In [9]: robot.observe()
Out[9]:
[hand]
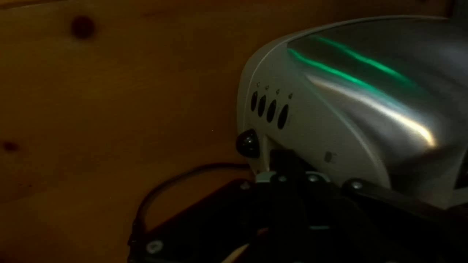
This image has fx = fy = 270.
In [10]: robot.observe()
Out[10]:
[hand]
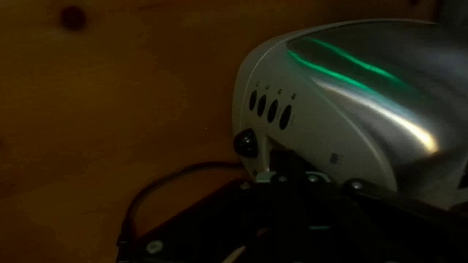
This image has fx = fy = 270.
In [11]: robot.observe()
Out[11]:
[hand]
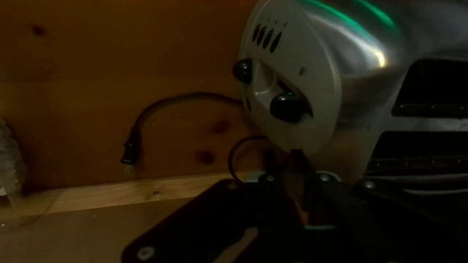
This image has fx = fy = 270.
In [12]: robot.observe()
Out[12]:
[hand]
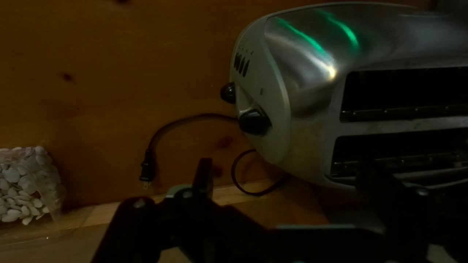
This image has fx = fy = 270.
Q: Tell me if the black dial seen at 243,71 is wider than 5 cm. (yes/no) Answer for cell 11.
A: no
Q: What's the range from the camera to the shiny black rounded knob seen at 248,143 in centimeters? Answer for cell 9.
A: 21.5
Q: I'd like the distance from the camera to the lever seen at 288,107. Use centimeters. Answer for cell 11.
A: 17.9
